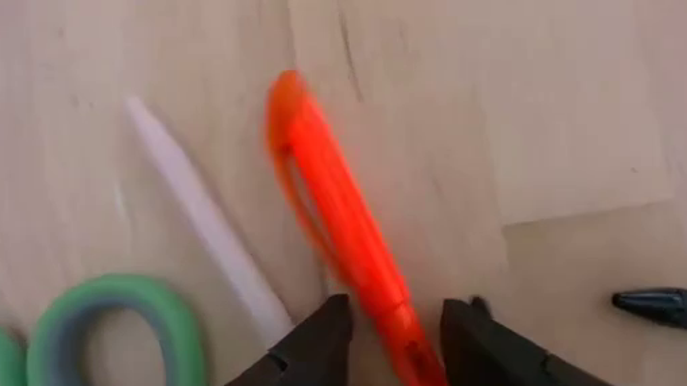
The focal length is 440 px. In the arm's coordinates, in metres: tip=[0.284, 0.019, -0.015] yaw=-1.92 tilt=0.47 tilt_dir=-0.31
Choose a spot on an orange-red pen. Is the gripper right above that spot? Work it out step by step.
Orange-red pen: pixel (348, 224)
Going straight down, the gripper lands at: (399, 315)
Offset right in the picture ≈ -0.012 m
Offset up in the picture ≈ 0.021 m
Picture right, in the arm's axes = (cos(yaw), sin(yaw)) = (cos(-1.92), sin(-1.92)) = (-0.342, -0.940)
Picture up, in the arm's axes = (-sin(yaw), cos(yaw)) = (0.940, -0.342)
Move = offset right * picture right + offset up * picture up = -0.012 * (-0.342, -0.940) + 0.021 * (0.940, -0.342) = (0.024, 0.004) m
Goal = tip + move = (0.284, 0.019) + (0.024, 0.004) = (0.308, 0.023) m
Distance to move = sqrt(0.024^2 + 0.004^2) = 0.024 m
Lined up (within 0.02 m)? 0.024 >= 0.02, so no
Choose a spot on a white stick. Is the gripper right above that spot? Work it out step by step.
White stick: pixel (200, 212)
Going straight down, the gripper lands at: (399, 315)
Offset right in the picture ≈ -0.050 m
Offset up in the picture ≈ 0.026 m
Picture right, in the arm's axes = (cos(yaw), sin(yaw)) = (cos(-1.92), sin(-1.92)) = (-0.342, -0.940)
Picture up, in the arm's axes = (-sin(yaw), cos(yaw)) = (0.940, -0.342)
Move = offset right * picture right + offset up * picture up = -0.050 * (-0.342, -0.940) + 0.026 * (0.940, -0.342) = (0.042, 0.038) m
Goal = tip + move = (0.284, 0.019) + (0.042, 0.038) = (0.326, 0.057) m
Distance to move = sqrt(0.042^2 + 0.038^2) = 0.057 m
Lined up (within 0.02 m)? 0.057 >= 0.02, so no
